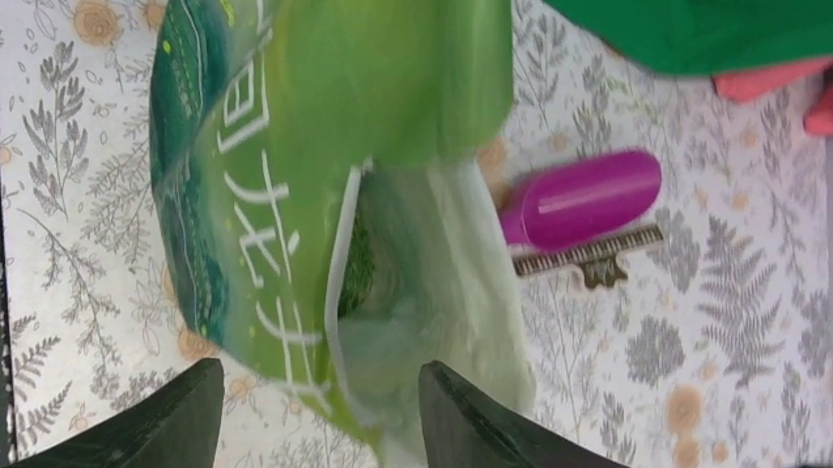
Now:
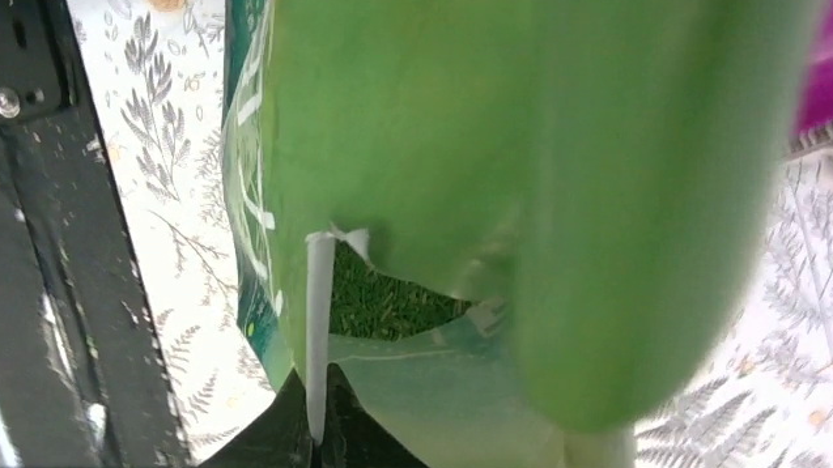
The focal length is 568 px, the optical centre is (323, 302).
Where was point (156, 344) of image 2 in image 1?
[6, 352]
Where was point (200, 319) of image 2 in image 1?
[62, 331]
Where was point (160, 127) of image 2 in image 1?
[60, 141]
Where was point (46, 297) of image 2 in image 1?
out of view
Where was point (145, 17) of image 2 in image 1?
[69, 44]
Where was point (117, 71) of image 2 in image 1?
[27, 81]
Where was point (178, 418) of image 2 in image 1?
[13, 436]
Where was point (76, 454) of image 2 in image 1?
out of view
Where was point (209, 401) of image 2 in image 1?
[54, 420]
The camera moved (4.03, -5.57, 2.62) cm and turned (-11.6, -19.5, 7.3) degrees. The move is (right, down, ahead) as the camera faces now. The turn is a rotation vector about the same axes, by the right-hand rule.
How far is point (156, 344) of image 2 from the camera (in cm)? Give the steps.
In image 1: (6, 352)
Lens distortion: small
Without the rotation = (6, 352) rotated by (11.6, 19.5, -7.3) degrees = (227, 261)
Parallax in y = 261 - 344 = -83 px
Pixels from centre = 261 - 302 = -41 px
Depth = (focal length · move down - pixels from centre · move ahead) / parallax = (568 · (-5.57) - (-41) · 2.62) / (-83) = (-3163.76 - (-107.42)) / (-83) = -3056.34 / (-83) = 36.8 cm
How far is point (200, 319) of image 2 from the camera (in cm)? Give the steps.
In image 1: (62, 331)
Lens distortion: small
Without the rotation = (62, 331) rotated by (11.6, 19.5, -7.3) degrees = (269, 236)
Parallax in y = 236 - 319 = -83 px
Pixels from centre = 236 - 302 = -66 px
Depth = (focal length · move down - pixels from centre · move ahead) / parallax = (568 · (-5.57) - (-66) · 2.62) / (-83) = (-3163.76 - (-172.92)) / (-83) = -2990.84 / (-83) = 36.0 cm
